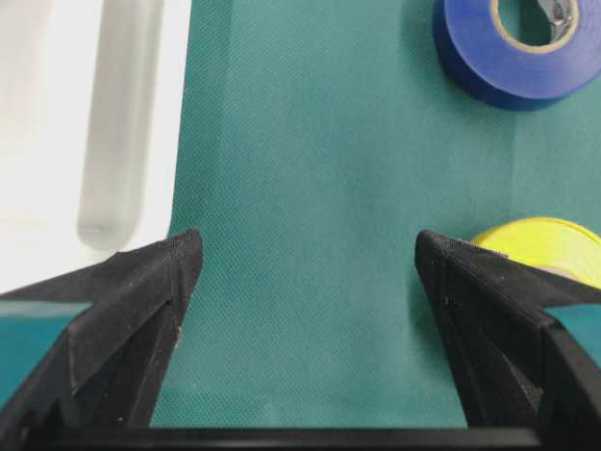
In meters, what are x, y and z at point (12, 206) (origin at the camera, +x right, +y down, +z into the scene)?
(-0.111, -0.007, 0.232)

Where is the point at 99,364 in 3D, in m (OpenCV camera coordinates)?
(-0.036, 0.025, 0.109)

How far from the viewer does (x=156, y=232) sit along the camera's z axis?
0.20m

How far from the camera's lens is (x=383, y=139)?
0.26 m

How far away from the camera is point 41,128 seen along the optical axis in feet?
0.78

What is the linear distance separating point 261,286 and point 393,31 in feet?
0.40

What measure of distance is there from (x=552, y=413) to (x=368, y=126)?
0.18 metres

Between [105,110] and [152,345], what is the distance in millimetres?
135

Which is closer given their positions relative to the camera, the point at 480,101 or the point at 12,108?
the point at 12,108

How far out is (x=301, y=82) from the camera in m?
0.26

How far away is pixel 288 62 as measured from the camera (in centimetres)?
25.5

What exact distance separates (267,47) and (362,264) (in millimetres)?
98

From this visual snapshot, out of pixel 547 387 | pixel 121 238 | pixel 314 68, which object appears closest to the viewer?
pixel 547 387

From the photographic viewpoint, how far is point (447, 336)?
140 millimetres

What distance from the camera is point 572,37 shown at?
25.0cm

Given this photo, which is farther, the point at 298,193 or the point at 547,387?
the point at 298,193

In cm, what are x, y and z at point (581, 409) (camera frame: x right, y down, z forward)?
(4.0, 2.6, 8.7)

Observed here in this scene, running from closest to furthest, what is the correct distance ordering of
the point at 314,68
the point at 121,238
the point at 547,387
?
1. the point at 547,387
2. the point at 121,238
3. the point at 314,68

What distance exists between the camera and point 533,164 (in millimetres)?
260

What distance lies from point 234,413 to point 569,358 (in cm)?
17.1

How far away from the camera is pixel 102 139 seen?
240mm

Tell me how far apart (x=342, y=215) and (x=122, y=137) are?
0.305 feet

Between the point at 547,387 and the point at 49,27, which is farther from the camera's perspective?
the point at 49,27
